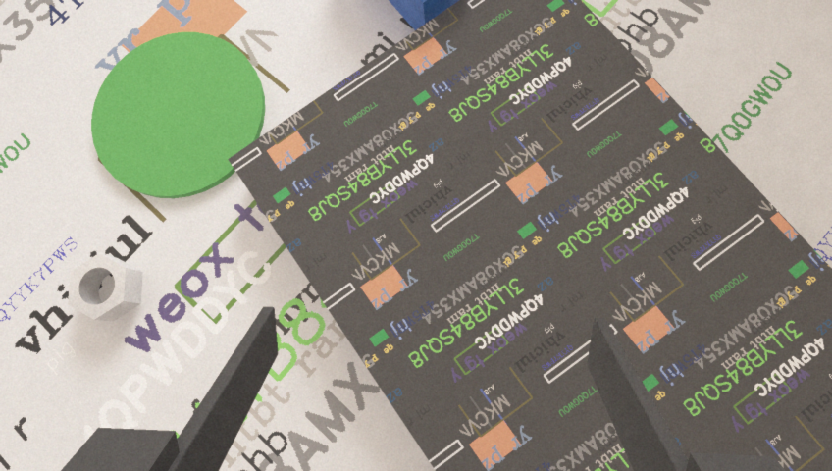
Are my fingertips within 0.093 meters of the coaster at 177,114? no
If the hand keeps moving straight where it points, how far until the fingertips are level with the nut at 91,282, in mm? 95 millimeters
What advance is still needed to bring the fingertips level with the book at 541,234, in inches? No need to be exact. 3 inches
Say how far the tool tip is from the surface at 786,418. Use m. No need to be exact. 0.15 meters
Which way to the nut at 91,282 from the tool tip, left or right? left
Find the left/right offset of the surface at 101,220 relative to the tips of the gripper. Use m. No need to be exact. 0.16 meters left
